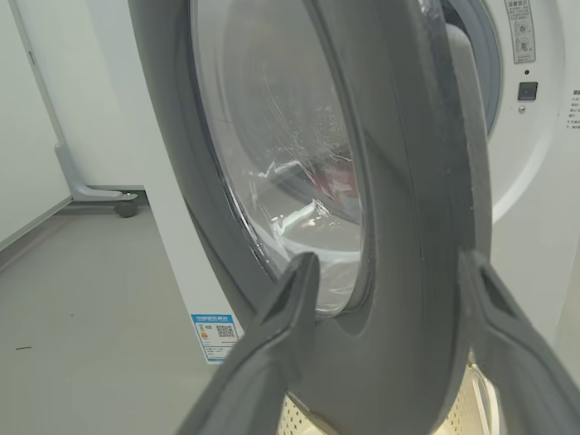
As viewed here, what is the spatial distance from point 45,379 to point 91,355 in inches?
2.33

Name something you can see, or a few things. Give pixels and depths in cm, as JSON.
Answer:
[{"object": "door", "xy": [405, 232], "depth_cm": 11.8}]

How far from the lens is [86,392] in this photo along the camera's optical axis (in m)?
0.599

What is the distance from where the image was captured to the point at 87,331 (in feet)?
2.286

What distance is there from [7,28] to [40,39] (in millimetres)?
60

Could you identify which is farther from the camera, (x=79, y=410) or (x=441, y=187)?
(x=79, y=410)

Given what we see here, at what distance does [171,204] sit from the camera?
52.9cm

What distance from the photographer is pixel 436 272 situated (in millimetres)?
117

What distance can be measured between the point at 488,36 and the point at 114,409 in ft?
2.080

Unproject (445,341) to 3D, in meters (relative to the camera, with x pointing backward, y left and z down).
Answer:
(-0.127, -0.051, 0.041)

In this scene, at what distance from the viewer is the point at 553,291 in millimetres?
492

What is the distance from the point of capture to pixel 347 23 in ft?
0.354

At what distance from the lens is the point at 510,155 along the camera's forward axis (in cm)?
42.8

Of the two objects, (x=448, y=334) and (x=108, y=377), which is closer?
(x=448, y=334)

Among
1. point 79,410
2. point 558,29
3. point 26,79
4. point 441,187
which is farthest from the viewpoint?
point 26,79

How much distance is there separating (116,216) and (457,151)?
1.075 metres

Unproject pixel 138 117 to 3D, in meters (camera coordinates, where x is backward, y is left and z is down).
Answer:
(-0.474, 0.156, -0.107)

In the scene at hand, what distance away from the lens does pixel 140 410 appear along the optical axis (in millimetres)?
572
